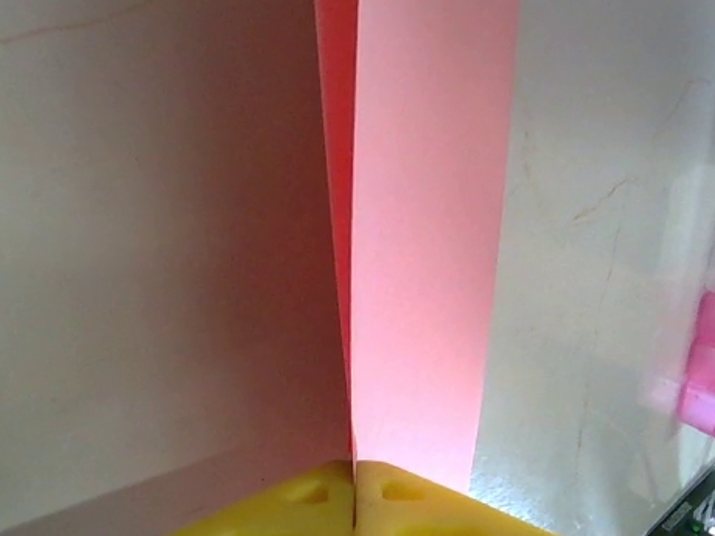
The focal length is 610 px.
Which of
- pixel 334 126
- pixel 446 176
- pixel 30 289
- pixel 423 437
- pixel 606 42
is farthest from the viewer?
pixel 606 42

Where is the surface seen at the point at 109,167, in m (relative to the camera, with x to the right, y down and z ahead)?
(-0.036, -0.015, 0.088)

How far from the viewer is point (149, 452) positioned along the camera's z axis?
108 mm

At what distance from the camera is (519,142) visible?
16.1cm

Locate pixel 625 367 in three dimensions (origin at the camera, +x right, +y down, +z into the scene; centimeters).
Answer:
(11.8, 4.4, 27.0)

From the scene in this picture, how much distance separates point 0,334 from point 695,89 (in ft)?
0.810

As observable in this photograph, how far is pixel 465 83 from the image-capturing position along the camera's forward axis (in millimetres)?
130

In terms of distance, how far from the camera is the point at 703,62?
0.760ft

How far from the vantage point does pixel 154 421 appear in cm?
10.6

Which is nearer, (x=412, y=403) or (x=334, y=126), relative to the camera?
(x=334, y=126)

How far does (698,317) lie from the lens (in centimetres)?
32.8

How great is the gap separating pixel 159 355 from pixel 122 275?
0.054 feet

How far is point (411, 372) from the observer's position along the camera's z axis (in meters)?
0.144

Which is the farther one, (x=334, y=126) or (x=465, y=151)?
(x=465, y=151)

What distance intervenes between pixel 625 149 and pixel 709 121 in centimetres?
7.8

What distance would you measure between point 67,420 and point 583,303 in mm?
177

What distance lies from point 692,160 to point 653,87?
0.063 meters

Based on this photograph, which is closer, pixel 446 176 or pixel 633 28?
pixel 446 176

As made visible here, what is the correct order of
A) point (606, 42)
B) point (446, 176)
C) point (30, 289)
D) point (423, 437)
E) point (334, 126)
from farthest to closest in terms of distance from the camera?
point (606, 42) > point (423, 437) > point (446, 176) > point (334, 126) > point (30, 289)

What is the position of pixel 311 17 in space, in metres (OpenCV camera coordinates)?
(-0.008, -0.043, 0.104)

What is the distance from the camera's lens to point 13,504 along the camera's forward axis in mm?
92

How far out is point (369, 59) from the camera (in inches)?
4.30

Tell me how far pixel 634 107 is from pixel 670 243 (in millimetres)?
86
